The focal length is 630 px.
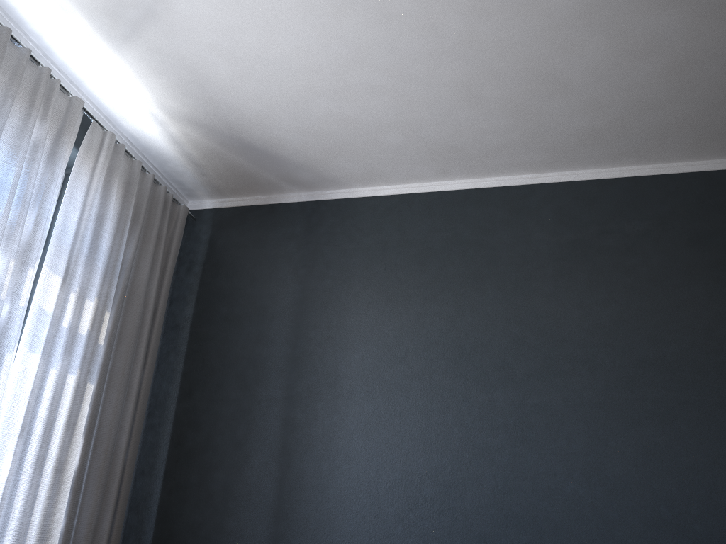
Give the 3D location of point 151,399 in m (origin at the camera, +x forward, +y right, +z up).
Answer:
(3.65, -1.23, -0.68)

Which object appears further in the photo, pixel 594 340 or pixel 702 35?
pixel 594 340

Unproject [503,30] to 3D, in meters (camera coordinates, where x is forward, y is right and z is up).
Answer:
(2.63, 0.59, 1.06)

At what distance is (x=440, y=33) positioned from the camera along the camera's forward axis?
105 inches

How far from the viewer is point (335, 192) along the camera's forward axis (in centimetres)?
389

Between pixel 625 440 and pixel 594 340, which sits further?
pixel 594 340

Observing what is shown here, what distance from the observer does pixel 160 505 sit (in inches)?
133

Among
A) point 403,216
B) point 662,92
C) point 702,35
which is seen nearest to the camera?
point 702,35

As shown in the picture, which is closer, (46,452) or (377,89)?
(46,452)

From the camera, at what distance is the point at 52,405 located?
267 centimetres

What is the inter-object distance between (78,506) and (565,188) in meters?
2.93

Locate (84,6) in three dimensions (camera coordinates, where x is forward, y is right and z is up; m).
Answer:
(2.66, -1.18, 1.17)

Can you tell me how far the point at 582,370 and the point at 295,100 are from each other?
196 cm

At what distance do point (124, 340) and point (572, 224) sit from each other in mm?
2435

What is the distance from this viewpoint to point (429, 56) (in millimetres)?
2798

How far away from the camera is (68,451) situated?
2.72 meters

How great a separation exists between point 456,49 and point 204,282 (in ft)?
6.75

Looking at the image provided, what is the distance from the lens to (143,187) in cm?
338

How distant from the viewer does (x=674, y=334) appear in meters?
3.07

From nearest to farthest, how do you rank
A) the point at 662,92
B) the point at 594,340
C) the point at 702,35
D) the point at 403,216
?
the point at 702,35 < the point at 662,92 < the point at 594,340 < the point at 403,216

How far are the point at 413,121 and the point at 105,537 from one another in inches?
98.1

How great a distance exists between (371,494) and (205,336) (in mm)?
1362

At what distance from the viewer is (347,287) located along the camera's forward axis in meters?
3.62
